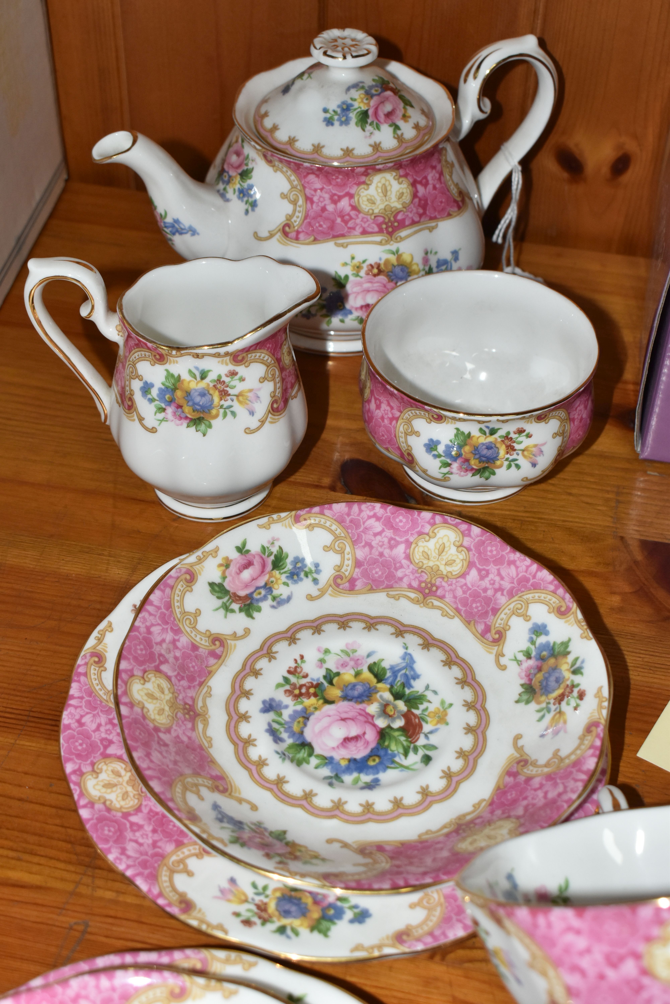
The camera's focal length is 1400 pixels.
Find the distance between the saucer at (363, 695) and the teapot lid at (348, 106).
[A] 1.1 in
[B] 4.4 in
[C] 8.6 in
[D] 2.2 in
C

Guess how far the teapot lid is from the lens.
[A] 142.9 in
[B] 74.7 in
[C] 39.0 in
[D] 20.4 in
D

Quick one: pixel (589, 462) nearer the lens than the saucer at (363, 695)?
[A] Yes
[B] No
B

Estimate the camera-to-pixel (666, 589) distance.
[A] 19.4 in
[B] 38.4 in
A

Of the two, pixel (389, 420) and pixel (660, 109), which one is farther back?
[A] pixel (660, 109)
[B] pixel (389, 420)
A

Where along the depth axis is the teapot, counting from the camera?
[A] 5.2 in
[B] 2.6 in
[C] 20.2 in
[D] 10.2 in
C

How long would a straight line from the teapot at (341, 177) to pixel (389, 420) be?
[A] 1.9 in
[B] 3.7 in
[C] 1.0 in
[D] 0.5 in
B

